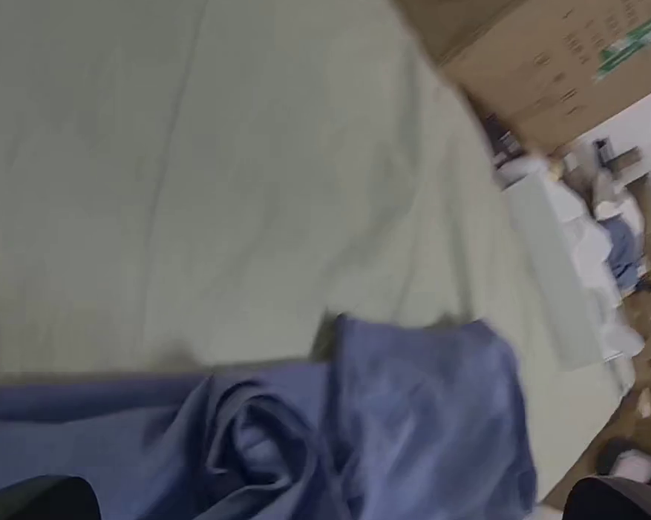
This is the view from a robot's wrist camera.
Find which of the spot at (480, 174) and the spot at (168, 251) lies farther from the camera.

The spot at (480, 174) lies farther out.

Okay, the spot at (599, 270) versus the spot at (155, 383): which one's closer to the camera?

The spot at (155, 383) is closer to the camera.

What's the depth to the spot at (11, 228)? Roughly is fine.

Its depth is about 16 centimeters.

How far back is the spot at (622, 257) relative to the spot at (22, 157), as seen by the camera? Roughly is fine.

The spot at (622, 257) is farther by 67 centimeters.

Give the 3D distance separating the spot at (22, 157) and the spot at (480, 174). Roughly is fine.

The distance is about 53 centimeters.

